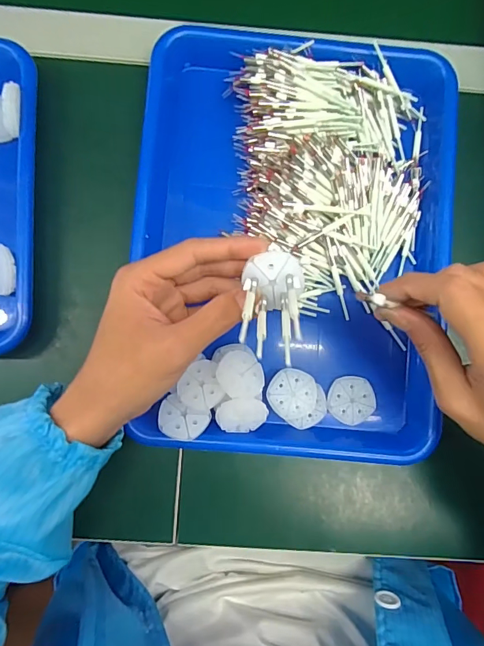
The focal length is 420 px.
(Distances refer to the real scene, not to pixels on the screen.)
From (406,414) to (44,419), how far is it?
0.27 metres

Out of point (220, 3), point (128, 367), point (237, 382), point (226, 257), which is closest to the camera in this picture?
point (128, 367)

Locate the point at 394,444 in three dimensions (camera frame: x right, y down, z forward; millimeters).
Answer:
(120, 96, 333)

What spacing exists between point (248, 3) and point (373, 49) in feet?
3.49

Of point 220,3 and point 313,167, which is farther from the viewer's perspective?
point 220,3

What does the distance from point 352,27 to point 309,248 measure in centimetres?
117.1

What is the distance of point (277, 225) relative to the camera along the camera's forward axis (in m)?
0.33

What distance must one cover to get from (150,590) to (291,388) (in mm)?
230

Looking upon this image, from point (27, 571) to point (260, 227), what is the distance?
0.30 meters

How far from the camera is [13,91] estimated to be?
1.047ft

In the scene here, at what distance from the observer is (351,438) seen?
0.34 m

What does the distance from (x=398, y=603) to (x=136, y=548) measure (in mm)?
239

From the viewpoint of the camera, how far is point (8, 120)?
320mm

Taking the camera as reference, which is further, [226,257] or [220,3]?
[220,3]

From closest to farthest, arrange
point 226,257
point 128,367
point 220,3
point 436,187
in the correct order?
point 128,367, point 226,257, point 436,187, point 220,3

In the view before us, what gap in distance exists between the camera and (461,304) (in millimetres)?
204

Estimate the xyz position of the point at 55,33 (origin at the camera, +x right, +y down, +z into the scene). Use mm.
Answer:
(-171, -265, 386)

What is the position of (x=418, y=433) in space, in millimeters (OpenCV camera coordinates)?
(137, 86, 328)

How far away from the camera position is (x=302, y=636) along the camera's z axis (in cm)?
34.7

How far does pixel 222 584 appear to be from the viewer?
1.231 feet

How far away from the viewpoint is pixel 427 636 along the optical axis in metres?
0.31

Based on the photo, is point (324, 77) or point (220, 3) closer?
point (324, 77)

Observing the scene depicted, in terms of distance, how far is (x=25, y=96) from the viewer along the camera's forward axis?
329 mm
